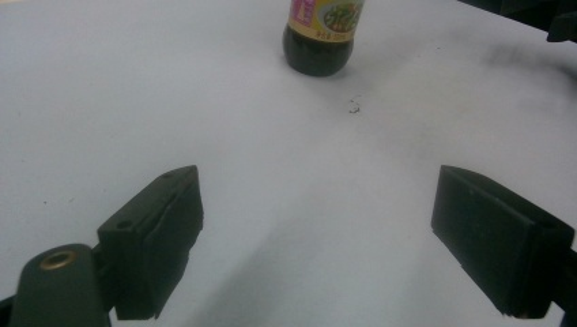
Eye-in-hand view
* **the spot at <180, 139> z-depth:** 0.196 m
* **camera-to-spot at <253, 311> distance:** 0.133 m
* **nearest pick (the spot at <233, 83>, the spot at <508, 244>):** the spot at <508, 244>
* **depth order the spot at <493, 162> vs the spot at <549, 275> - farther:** the spot at <493, 162>
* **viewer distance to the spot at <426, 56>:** 0.345 m
